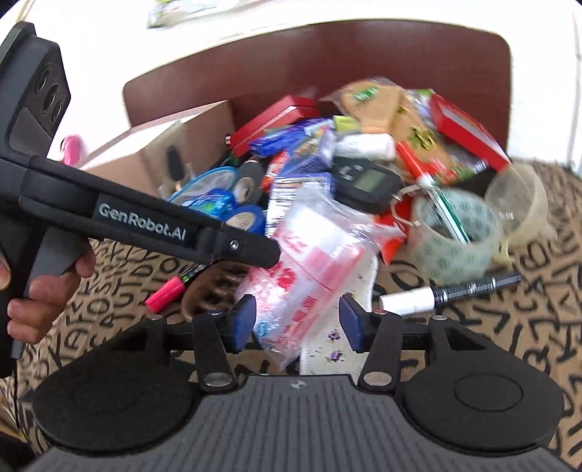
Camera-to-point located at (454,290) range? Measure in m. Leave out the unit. 0.191
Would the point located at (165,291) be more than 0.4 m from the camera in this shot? No
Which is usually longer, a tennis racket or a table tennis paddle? A tennis racket
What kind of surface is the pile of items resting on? A patterned brown and black cloth
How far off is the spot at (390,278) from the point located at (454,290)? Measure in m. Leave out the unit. 0.059
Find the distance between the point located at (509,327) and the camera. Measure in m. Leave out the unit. 0.163
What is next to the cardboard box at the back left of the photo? A heap of colorful packets and small items is next to the cardboard box.
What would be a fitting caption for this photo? A black gripper reaches toward a cluttered pile of packets, tape rolls and other small items.
